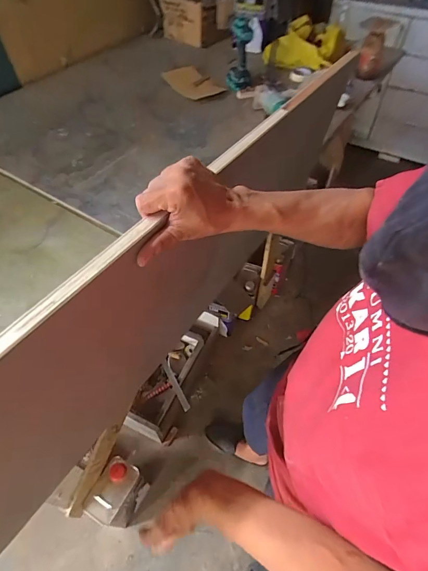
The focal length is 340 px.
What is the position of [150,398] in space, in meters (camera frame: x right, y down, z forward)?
(-0.257, 0.460, 1.383)

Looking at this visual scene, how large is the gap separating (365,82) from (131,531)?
74.02 inches

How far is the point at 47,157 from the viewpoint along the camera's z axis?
108.7 cm

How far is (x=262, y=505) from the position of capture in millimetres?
410

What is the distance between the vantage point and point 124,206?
955mm

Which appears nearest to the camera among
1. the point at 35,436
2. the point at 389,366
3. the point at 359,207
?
the point at 389,366

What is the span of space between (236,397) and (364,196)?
1.104 m

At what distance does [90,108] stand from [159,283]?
3.257ft

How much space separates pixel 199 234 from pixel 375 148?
7.783ft

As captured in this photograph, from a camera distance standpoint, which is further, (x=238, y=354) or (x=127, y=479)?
(x=238, y=354)

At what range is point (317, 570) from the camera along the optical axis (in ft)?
1.127

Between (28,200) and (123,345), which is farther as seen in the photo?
(28,200)

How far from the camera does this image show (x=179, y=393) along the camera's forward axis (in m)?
1.314

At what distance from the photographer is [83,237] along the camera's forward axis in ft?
2.890

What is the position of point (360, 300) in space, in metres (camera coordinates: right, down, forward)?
(0.143, 0.015, 0.334)

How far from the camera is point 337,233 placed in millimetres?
472

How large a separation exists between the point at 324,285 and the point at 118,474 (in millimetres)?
1239

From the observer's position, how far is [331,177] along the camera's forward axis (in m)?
2.007

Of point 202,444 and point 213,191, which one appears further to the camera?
point 202,444

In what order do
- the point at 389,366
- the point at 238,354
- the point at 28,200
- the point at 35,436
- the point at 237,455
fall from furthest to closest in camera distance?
the point at 238,354 > the point at 237,455 > the point at 28,200 > the point at 35,436 > the point at 389,366

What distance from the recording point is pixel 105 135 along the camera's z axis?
1.183 m

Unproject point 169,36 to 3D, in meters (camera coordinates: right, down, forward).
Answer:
(-0.233, -1.303, 1.781)

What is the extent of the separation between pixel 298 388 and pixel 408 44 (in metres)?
2.225
